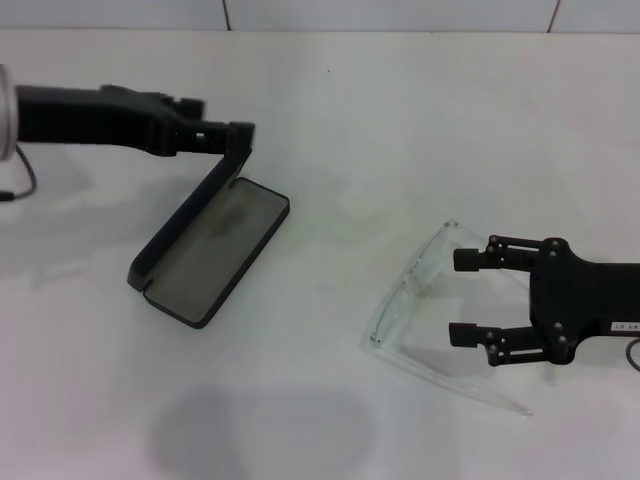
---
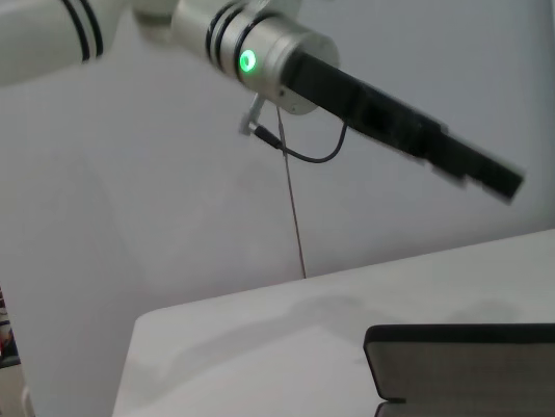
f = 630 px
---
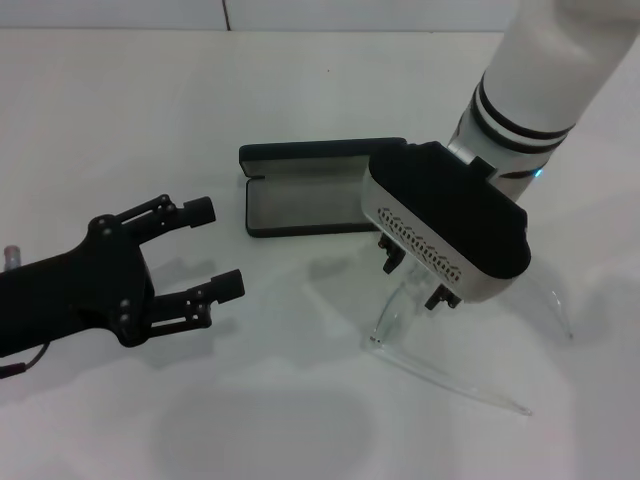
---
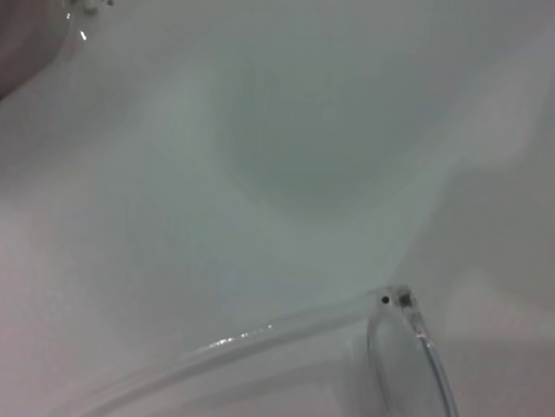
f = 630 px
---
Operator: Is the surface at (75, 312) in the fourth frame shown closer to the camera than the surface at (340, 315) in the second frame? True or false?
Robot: True.
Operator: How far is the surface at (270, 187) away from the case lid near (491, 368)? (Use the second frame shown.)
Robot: 41.1 cm.
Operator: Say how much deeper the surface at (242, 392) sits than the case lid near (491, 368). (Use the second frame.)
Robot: 11.3 cm.
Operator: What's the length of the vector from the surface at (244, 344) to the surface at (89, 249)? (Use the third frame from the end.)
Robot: 25.8 cm.
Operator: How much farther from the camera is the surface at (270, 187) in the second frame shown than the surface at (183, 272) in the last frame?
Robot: 57.4 cm.
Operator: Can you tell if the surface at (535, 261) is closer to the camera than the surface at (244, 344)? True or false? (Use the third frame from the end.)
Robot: False.
